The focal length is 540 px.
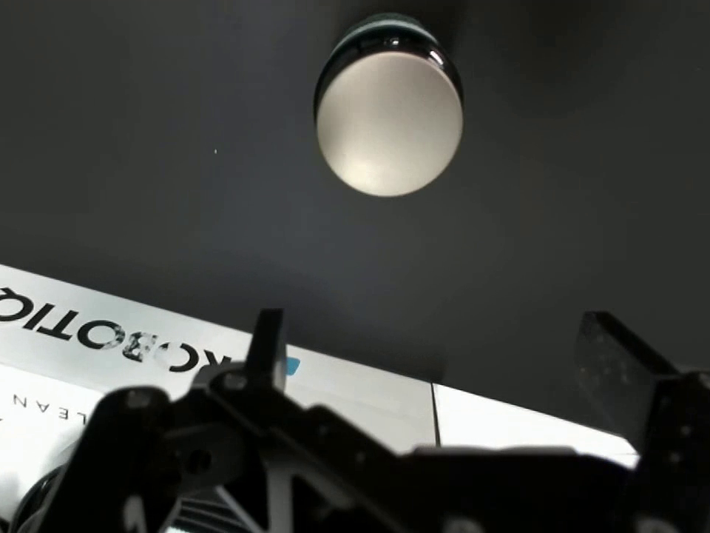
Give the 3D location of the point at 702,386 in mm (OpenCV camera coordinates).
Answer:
(72, 25, 116)

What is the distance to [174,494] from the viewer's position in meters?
0.111

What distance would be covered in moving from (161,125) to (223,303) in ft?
0.428

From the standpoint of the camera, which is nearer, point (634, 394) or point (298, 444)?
point (298, 444)

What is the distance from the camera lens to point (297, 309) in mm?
387

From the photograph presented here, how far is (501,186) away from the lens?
0.336 m

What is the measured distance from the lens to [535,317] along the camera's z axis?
383mm

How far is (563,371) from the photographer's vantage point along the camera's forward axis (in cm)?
40.6

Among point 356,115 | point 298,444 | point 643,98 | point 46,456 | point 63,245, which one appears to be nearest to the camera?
point 298,444

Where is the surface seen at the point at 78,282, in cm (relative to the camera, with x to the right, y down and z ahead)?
(-19.9, 1.1, 38.3)

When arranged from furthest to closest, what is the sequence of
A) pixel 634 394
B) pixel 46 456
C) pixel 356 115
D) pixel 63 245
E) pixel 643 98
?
pixel 63 245, pixel 46 456, pixel 643 98, pixel 356 115, pixel 634 394

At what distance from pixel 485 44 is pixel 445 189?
0.084 meters

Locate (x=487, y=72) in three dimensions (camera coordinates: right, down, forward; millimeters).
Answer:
(73, -107, 304)

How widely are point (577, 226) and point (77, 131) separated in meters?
0.317

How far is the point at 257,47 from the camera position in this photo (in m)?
0.301

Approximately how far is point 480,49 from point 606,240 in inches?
5.75

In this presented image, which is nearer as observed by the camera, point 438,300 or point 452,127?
point 452,127

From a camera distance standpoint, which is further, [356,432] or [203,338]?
[203,338]

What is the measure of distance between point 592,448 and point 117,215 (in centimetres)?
38.9

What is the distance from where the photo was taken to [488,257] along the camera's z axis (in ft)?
1.183

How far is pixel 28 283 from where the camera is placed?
37.2cm

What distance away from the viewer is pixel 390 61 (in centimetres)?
19.1

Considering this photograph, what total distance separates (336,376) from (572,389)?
0.584ft
